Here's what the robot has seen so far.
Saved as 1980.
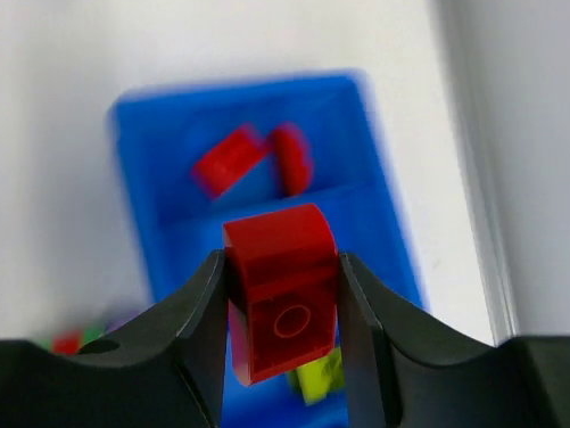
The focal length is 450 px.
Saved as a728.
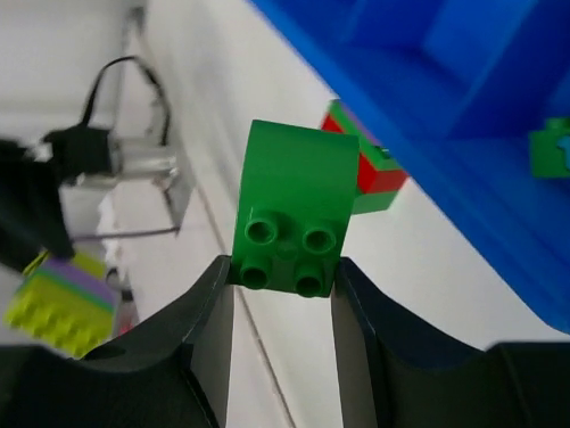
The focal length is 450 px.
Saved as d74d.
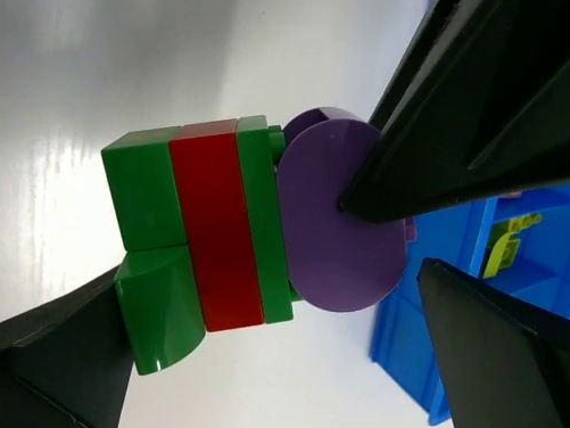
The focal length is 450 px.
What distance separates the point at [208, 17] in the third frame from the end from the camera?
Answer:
Maybe 400 mm.
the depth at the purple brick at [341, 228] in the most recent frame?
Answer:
That's 137 mm.
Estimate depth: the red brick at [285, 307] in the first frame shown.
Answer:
That's 135 mm.
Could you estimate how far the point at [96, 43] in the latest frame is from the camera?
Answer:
It's 219 mm away.
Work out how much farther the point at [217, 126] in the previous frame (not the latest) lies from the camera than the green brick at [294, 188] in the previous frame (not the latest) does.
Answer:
Something like 424 mm.
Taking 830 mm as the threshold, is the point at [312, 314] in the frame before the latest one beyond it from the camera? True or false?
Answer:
False
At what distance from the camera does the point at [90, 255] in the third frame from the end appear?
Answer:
Approximately 342 mm.
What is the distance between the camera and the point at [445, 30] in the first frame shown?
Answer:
Roughly 502 mm.
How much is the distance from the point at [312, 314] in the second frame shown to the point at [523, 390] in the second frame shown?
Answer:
Close to 374 mm.
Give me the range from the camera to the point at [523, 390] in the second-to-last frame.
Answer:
Roughly 38 mm from the viewpoint.
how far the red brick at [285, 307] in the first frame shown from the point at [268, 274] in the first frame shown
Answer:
Around 13 mm, point to point.
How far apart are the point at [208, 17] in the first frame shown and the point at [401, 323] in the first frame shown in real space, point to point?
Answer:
Straight line: 382 mm.
